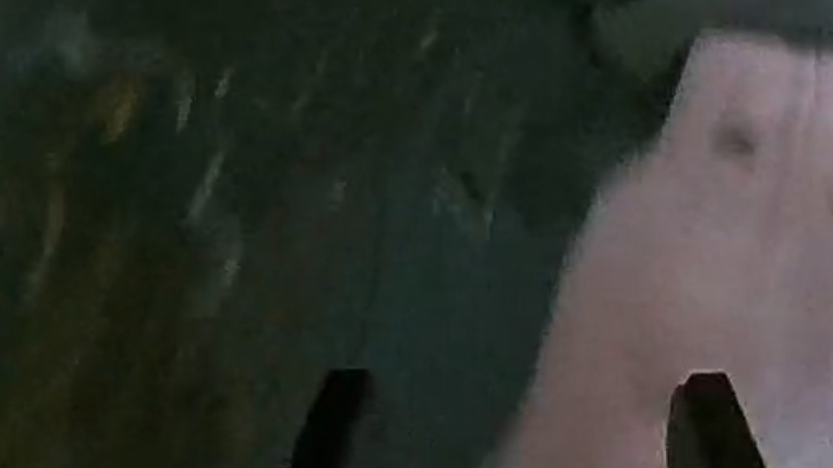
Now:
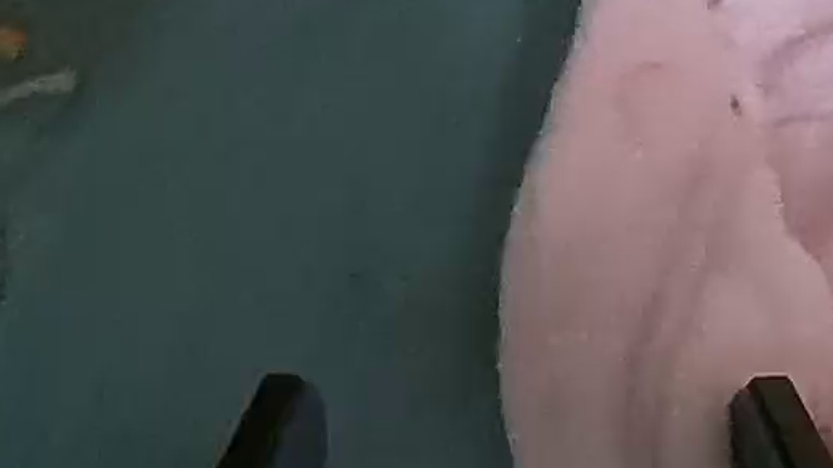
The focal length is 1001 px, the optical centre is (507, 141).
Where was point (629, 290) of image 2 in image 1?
out of view
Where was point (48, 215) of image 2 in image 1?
out of view
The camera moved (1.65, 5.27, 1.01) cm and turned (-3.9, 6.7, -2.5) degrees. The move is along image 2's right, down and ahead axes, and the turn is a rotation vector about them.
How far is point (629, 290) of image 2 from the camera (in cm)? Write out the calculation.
Match in image 1: out of view, so can't triangulate
Depth: about 13.9 cm
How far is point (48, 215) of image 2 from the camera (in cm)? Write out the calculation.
Match in image 1: out of view, so can't triangulate
Depth: about 14.2 cm
